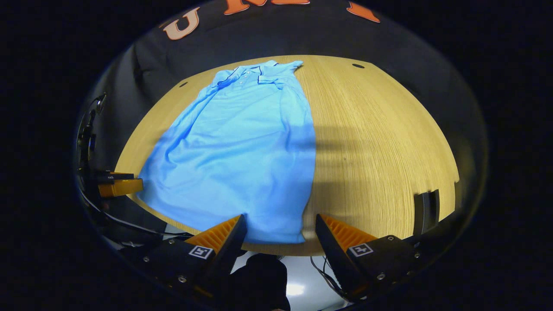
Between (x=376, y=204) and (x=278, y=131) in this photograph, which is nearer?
(x=376, y=204)

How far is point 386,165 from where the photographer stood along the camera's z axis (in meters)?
0.148

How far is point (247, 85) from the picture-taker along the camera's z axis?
0.302 meters

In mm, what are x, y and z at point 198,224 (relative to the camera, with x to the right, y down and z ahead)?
(-100, 93, 137)

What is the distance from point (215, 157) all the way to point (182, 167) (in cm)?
6.6

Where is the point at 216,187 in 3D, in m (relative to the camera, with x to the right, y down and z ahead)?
(-0.078, 0.040, 0.161)

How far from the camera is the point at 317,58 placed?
1.332 ft

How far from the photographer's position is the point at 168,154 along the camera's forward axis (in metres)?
0.203

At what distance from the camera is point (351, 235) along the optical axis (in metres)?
0.086

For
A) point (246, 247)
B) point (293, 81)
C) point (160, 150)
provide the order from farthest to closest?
1. point (293, 81)
2. point (160, 150)
3. point (246, 247)

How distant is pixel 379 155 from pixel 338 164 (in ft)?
0.234

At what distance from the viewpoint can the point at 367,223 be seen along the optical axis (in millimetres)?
117

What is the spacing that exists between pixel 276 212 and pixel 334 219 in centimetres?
6.1

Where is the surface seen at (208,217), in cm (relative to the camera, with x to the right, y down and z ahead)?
(-8.4, 7.9, 14.1)

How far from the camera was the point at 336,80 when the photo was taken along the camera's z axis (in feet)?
0.914

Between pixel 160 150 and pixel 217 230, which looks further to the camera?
pixel 160 150

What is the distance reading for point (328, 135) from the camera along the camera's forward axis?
187 mm

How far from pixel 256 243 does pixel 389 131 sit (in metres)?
0.275

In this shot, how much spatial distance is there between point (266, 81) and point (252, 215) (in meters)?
0.319

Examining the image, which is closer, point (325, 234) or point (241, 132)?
point (325, 234)

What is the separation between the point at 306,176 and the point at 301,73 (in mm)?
346

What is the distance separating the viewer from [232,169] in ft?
0.567

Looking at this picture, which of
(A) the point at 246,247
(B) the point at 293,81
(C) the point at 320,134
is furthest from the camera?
(B) the point at 293,81
